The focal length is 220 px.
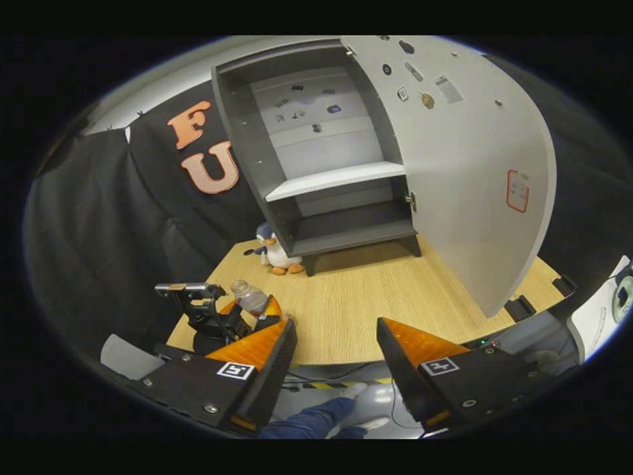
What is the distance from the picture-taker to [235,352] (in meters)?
0.09

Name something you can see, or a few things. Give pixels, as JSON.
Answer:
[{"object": "bottle", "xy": [249, 297]}]

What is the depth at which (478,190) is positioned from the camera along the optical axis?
0.21m

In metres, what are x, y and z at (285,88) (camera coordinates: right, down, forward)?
(-0.143, -0.695, 0.647)

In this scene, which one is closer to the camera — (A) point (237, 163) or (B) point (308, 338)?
(B) point (308, 338)

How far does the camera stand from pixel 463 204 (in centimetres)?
25.9

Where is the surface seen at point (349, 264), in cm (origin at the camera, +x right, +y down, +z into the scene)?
(11.4, 10.9, 72.3)

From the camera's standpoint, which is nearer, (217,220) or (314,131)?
(314,131)

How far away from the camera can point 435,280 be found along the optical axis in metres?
0.52

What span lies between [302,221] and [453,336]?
30.85 inches

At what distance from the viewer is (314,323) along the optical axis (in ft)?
1.70

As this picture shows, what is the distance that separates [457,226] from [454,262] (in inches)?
3.87

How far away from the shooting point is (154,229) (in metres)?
0.96

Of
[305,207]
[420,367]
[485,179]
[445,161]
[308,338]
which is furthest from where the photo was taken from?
[305,207]

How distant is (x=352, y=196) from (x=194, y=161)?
2.904 ft

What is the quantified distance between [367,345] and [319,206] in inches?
28.22

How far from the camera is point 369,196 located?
36.51 inches

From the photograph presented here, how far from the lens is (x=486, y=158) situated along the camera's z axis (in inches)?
6.39
